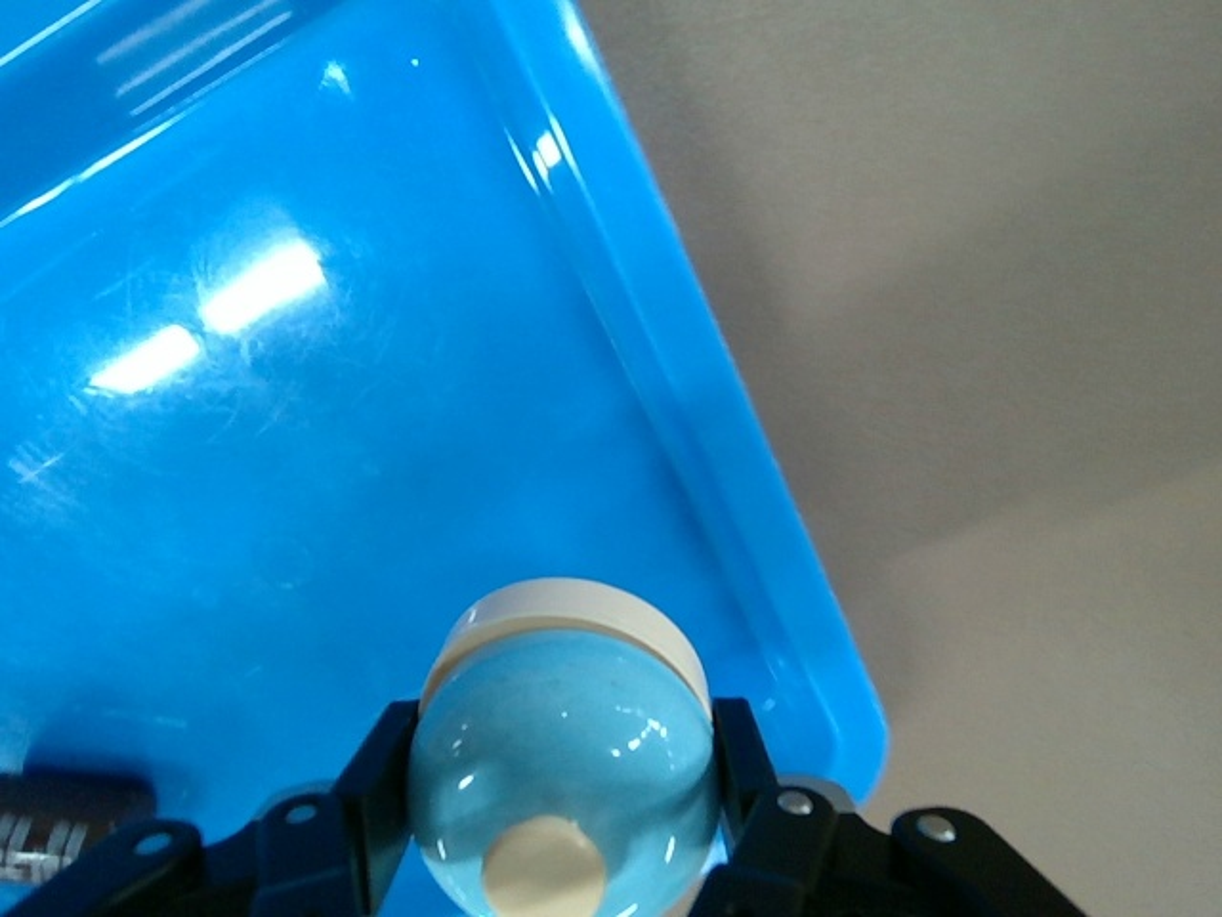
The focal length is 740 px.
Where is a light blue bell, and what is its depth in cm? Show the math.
Location: (566, 755)
Edge pixels: (411, 746), (713, 746)
Size in pixels = 713 - 411 = 302 px
Physical size ≈ 5.4 cm
Depth = focal length * physical size / size in pixels = 740 * 5.4 / 302 = 13.2 cm
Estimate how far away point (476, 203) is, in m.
0.17
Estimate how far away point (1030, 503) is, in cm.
20.4
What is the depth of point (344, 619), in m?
0.22
